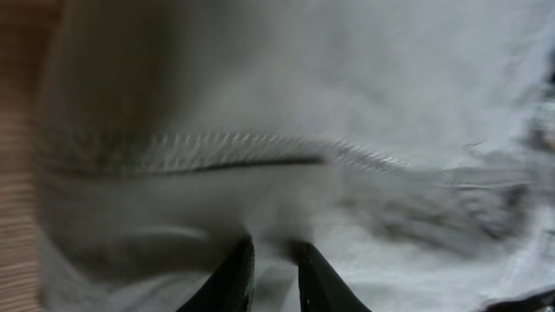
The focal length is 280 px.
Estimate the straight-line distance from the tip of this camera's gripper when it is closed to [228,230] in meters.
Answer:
0.039

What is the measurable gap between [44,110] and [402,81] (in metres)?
0.156

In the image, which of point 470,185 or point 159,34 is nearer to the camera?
point 159,34

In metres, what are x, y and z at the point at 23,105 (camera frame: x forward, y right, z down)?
(0.094, -0.086, -0.017)

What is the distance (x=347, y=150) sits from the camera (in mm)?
142

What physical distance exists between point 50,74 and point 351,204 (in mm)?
136

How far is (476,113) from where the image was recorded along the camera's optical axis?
0.561 feet

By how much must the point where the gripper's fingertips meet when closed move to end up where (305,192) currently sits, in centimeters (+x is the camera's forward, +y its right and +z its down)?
(4.0, 1.4, -1.6)

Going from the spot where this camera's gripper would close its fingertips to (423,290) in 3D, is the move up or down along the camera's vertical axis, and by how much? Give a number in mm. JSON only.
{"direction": "down", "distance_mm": 53}

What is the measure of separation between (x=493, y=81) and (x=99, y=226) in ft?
0.733

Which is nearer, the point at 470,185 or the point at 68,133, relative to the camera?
the point at 68,133

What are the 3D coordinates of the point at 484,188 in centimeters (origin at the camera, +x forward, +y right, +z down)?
(18.3, 13.5, 2.1)

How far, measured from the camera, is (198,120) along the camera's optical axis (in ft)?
0.374

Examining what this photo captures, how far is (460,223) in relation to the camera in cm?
17.9

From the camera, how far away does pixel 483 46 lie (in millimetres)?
157

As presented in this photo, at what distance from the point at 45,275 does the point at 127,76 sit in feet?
0.288

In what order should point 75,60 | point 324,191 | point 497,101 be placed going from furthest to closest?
point 497,101, point 324,191, point 75,60

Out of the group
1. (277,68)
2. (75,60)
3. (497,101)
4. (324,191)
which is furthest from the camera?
(497,101)

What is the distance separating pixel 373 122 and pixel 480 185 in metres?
0.098

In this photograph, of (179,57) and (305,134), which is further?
(305,134)

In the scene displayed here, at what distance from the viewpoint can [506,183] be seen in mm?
188

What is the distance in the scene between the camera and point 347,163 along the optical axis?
14.3 centimetres

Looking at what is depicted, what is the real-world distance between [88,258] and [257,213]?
73 mm

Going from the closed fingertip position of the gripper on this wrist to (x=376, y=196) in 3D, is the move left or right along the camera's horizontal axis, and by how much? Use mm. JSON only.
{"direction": "right", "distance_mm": 54}

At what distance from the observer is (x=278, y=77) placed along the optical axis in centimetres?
11.9

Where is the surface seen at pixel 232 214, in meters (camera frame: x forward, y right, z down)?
(0.127, -0.021, 0.026)

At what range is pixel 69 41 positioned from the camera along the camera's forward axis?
0.302 feet
